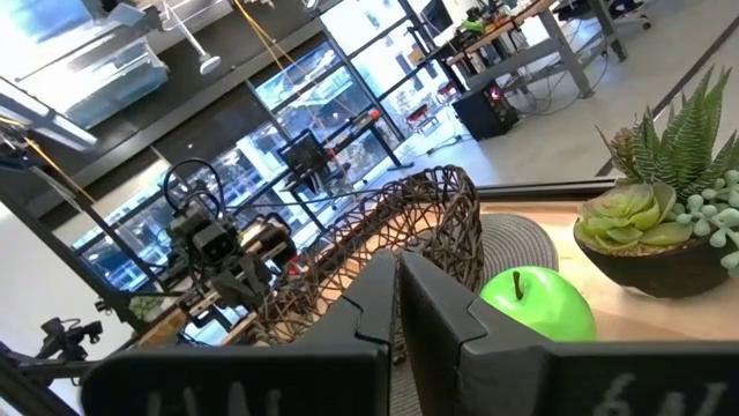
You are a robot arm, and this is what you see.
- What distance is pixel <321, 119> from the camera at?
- 14.7 ft
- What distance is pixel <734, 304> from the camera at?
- 0.8 ft
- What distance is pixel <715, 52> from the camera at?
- 7.1 ft
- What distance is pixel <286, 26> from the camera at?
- 14.5 ft
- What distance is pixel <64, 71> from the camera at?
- 10.0 ft
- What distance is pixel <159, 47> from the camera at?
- 13.2 ft
